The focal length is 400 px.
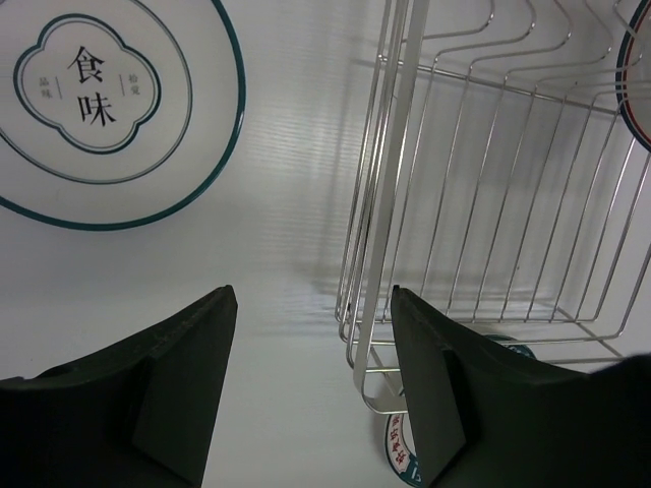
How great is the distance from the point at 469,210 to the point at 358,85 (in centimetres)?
14.1

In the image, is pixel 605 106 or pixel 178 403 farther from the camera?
pixel 605 106

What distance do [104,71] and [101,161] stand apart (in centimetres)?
5.4

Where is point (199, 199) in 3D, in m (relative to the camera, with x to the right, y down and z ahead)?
(-0.090, -0.031, 0.276)

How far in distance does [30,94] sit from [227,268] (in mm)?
160

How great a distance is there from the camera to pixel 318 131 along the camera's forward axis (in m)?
0.29

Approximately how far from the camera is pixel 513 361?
0.248 ft

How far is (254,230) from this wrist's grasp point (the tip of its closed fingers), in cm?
15.4

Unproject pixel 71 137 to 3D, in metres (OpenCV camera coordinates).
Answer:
(-0.159, -0.066, 0.244)

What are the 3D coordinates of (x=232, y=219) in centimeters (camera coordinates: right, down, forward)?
(-7.0, -1.8, 28.6)

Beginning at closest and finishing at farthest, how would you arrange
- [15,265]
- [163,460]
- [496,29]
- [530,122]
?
[163,460], [15,265], [496,29], [530,122]

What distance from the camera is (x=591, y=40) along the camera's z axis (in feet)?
1.07

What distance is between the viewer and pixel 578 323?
408 millimetres

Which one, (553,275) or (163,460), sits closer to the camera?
(163,460)

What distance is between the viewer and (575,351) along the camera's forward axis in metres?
0.43

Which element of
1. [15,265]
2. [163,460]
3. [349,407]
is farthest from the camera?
[349,407]

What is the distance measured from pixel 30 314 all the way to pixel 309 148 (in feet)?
0.73

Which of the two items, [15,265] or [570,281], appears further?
[570,281]

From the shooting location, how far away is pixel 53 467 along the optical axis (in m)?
0.06

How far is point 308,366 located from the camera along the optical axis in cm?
33.8

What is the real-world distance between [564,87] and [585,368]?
0.30 meters

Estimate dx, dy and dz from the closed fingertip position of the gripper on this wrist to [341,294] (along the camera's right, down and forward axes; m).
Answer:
(0.016, 0.022, 0.175)

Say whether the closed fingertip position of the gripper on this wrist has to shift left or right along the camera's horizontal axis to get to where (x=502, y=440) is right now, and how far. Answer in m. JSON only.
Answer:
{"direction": "right", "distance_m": 0.032}

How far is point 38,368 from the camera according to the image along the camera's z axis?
0.907 ft

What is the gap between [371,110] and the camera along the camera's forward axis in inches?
11.49

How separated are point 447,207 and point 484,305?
108 millimetres

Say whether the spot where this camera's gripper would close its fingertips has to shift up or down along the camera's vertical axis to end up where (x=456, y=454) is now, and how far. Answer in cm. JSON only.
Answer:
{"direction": "down", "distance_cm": 2.2}
